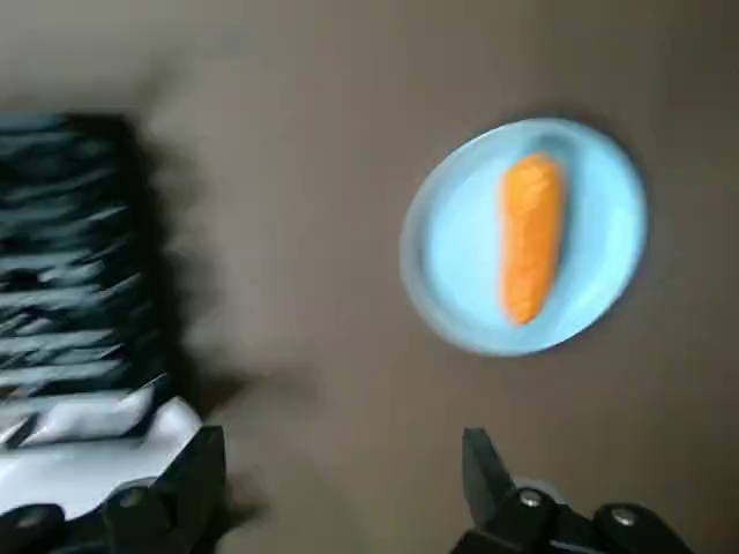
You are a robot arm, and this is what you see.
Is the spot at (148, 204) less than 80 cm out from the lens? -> yes
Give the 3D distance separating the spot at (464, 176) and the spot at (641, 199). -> 142 mm
